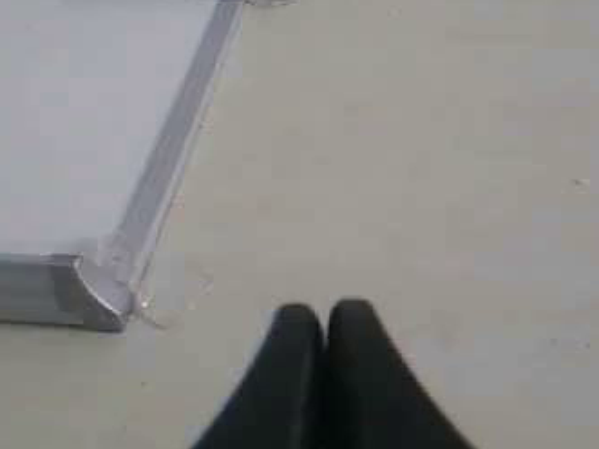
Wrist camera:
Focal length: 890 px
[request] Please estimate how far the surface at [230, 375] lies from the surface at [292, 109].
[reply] Close to 176 mm.
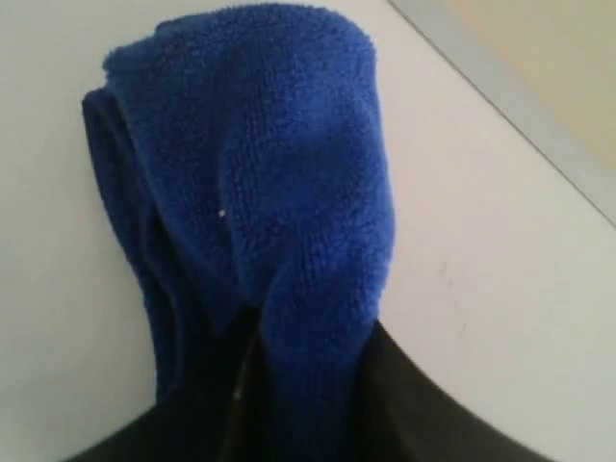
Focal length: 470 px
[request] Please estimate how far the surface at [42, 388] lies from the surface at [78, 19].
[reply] Close to 100 mm.
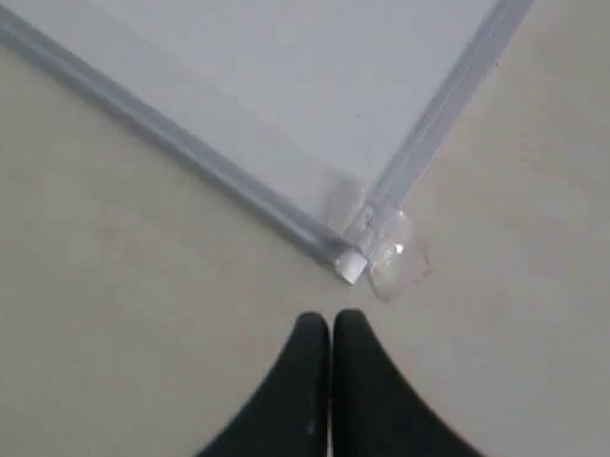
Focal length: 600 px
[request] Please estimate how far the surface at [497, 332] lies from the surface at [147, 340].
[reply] Close to 166 mm.
